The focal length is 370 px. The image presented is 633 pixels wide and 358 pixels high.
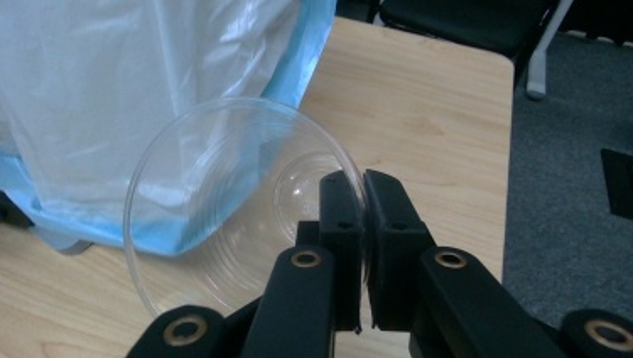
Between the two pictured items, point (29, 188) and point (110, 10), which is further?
point (29, 188)

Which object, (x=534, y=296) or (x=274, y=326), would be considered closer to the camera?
(x=274, y=326)

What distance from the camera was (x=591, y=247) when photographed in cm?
97.0

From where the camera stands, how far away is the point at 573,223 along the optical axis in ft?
3.343

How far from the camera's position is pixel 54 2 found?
122 mm

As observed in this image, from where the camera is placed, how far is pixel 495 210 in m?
0.287

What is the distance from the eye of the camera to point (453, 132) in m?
0.350

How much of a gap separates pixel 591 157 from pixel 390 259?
4.749 ft

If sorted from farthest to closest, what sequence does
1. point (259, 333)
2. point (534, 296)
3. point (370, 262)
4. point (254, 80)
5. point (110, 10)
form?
point (534, 296), point (254, 80), point (110, 10), point (370, 262), point (259, 333)

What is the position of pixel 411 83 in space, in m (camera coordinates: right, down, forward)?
(0.104, -0.105, 0.402)

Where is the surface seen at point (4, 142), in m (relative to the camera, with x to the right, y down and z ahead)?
(-0.174, -0.020, 0.205)

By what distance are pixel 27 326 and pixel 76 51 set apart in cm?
17.4

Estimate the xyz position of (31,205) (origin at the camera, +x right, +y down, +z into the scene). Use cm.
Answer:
(-14.7, 1.3, 18.8)

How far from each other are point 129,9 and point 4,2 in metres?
0.037

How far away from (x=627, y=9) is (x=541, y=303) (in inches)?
60.59

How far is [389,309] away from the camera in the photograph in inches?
3.14

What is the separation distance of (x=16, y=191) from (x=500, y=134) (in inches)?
14.74

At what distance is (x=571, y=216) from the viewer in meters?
1.037

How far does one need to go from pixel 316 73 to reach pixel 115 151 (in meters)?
0.282

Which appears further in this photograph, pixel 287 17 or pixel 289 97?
pixel 289 97

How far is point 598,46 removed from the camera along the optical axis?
1736 mm

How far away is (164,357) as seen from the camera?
0.050 m

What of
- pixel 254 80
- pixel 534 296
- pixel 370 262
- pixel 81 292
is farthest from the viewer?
pixel 534 296
